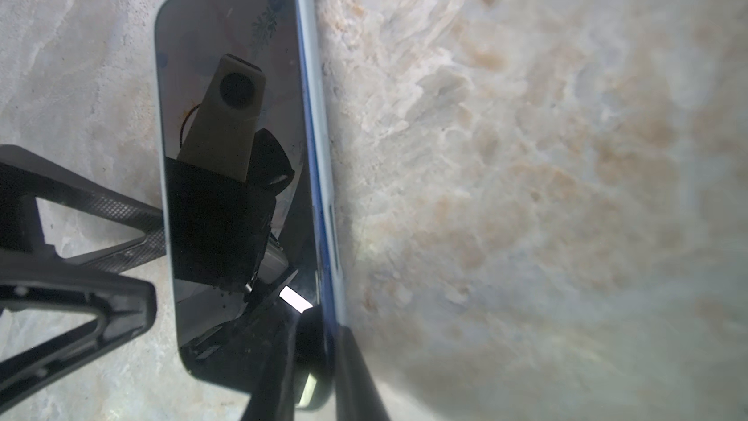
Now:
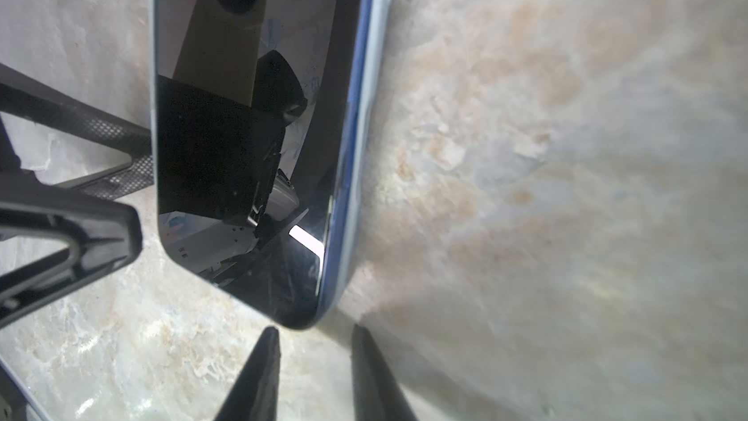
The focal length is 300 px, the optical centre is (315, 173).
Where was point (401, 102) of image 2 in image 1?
[366, 252]
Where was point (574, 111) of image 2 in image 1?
[482, 274]
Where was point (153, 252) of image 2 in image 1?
[152, 354]
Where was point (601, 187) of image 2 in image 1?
[506, 331]
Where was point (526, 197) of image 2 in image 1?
[458, 333]
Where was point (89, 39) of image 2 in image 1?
[116, 167]
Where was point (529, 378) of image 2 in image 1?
out of view
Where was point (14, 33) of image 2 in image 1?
[46, 151]
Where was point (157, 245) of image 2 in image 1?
[156, 350]
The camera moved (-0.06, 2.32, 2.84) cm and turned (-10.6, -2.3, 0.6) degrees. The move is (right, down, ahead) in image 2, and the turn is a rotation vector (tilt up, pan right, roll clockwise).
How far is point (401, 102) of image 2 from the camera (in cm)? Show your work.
Match in image 1: (366, 252)
Lens distortion: small
Corrected for the turn = (366, 252) rotated by (10.6, 2.3, -0.6) degrees = (377, 195)
Parallax in y = 195 − 102 = 93 px
Pixels from centre = 195 − 173 = 22 px
Depth = (focal length × move down − pixels from centre × move ahead) / parallax = (300 × 2.32 − 22 × 2.84) / 93 = (696 − 62.48) / 93 = 633.52 / 93 = 6.8 cm
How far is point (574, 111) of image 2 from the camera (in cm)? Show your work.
Match in image 1: (482, 274)
Lens distortion: small
Corrected for the turn = (482, 274) rotated by (10.6, 2.3, -0.6) degrees = (491, 215)
Parallax in y = 215 − 111 = 104 px
Pixels from centre = 215 − 173 = 42 px
Depth = (focal length × move down − pixels from centre × move ahead) / parallax = (300 × 2.32 − 42 × 2.84) / 104 = (696 − 119.28) / 104 = 576.72 / 104 = 5.5 cm
